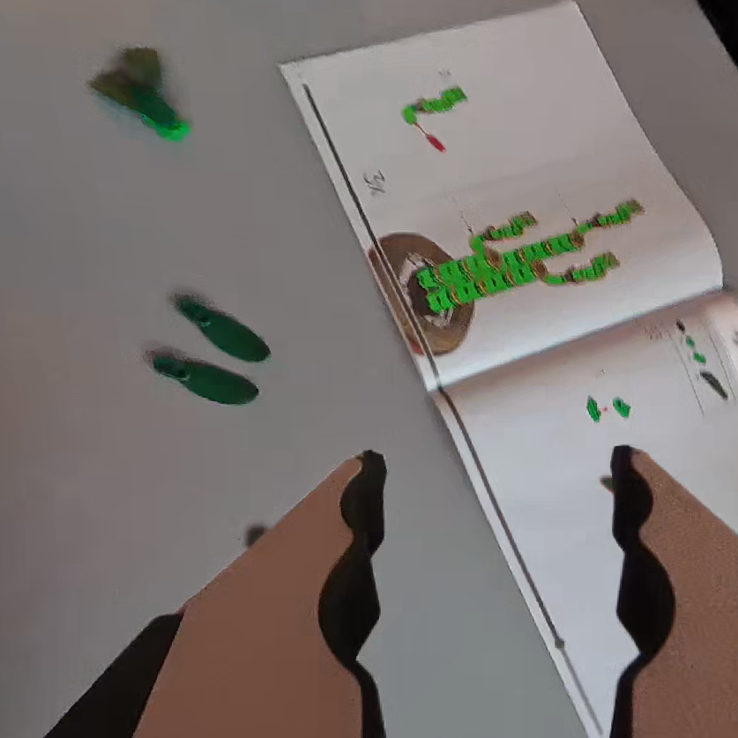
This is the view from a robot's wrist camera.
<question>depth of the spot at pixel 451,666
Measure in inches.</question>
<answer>~11.6 inches</answer>
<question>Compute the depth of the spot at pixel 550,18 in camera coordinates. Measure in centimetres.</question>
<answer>~45.1 centimetres</answer>
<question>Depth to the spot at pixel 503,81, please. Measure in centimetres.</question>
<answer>~43.1 centimetres</answer>
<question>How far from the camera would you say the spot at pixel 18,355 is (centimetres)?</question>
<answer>~36.1 centimetres</answer>
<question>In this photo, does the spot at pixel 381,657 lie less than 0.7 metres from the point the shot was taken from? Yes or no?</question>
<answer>yes</answer>
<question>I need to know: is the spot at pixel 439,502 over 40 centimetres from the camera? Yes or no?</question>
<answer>no</answer>
